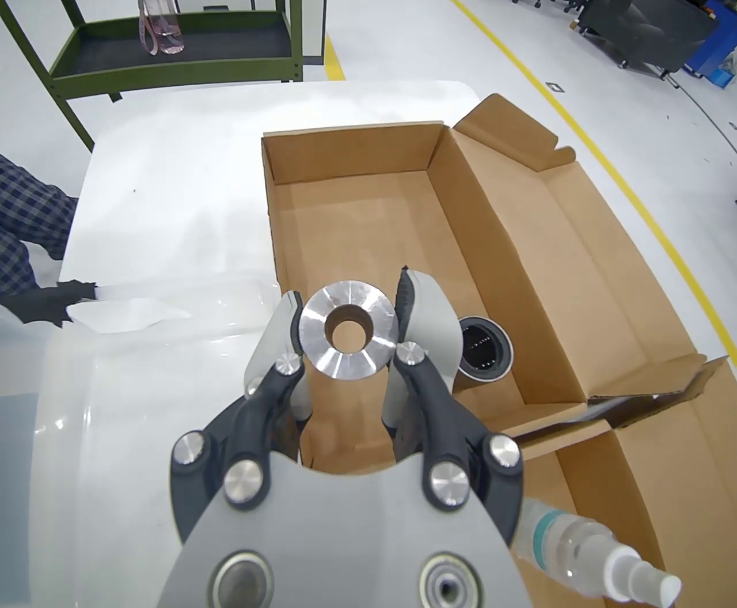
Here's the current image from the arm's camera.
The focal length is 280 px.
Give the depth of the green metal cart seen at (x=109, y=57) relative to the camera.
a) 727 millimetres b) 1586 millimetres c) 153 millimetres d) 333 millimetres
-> a
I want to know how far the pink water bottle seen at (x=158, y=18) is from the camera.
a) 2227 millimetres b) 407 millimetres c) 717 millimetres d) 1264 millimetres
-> c
